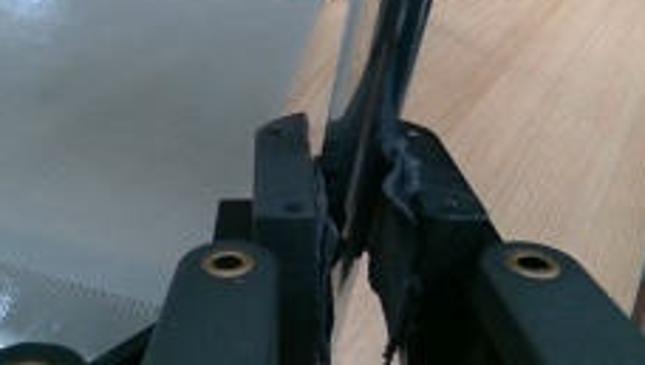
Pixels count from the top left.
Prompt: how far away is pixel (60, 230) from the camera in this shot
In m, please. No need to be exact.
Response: roughly 0.18 meters

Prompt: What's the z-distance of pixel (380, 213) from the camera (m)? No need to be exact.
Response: roughly 0.10 meters

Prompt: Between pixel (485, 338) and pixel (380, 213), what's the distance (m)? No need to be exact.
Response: roughly 0.03 meters

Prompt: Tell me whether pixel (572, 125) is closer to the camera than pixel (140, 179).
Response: no

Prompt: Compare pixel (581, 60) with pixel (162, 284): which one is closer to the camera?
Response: pixel (162, 284)

